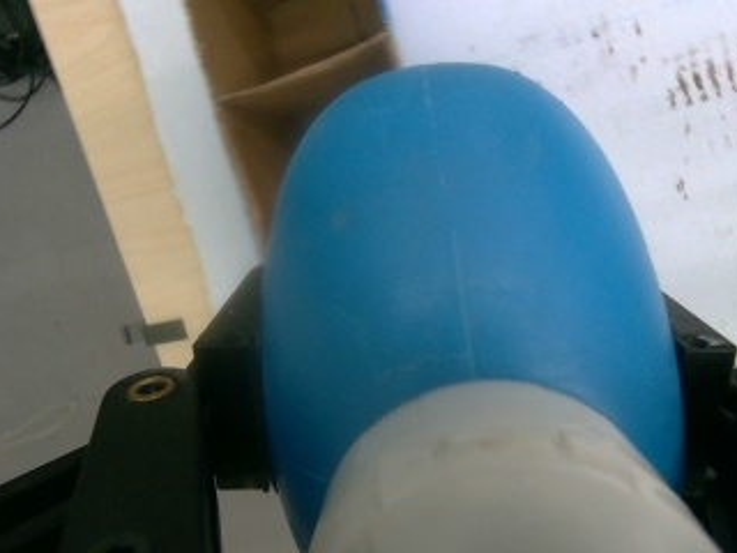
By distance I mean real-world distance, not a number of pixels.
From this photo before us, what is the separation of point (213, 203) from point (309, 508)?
420mm

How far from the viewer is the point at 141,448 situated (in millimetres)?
63

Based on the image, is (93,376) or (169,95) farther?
(93,376)

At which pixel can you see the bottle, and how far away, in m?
(457, 254), 0.070 m

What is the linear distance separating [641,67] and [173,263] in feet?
1.436

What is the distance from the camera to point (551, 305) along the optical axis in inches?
2.64

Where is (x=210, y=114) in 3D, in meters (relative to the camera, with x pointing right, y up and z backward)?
(-0.137, 0.142, -0.443)

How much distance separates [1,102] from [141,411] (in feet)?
4.743

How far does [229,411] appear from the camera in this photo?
0.080 metres

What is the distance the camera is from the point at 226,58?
0.975 ft

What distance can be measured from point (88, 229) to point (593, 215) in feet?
4.381

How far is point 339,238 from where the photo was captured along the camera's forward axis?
75mm

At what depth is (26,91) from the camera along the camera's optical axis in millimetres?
1173

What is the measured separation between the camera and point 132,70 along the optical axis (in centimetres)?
45.5

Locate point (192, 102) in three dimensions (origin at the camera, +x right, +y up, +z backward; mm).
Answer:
(-154, 152, -444)

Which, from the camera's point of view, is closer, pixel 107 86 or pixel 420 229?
pixel 420 229

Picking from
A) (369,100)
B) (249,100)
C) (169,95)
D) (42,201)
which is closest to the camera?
(369,100)

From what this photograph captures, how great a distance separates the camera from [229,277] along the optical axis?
470mm
